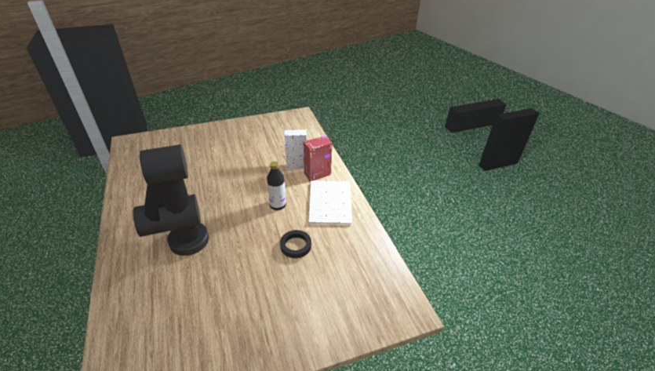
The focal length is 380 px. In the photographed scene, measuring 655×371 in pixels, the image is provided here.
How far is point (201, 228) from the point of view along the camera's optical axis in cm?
135.0

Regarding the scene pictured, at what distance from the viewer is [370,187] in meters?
2.760

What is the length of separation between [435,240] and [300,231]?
1298mm

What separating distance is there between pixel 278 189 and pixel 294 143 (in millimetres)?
258

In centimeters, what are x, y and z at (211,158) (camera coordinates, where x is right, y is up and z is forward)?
(-52.0, 11.9, 171.5)

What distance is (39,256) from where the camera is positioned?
2.229 meters

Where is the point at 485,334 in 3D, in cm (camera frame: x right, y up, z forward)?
(79.8, -75.0, 192.4)

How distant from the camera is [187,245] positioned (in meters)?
1.290

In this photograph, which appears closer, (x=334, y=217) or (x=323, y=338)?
(x=323, y=338)

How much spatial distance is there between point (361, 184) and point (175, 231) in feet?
5.559

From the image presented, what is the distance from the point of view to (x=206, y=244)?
133.5cm

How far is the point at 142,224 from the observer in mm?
1233

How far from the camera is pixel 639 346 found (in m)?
1.894

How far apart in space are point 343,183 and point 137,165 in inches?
35.36

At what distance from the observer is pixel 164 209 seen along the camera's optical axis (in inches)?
47.32

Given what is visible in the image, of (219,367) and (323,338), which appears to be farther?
(323,338)

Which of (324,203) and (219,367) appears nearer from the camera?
(219,367)
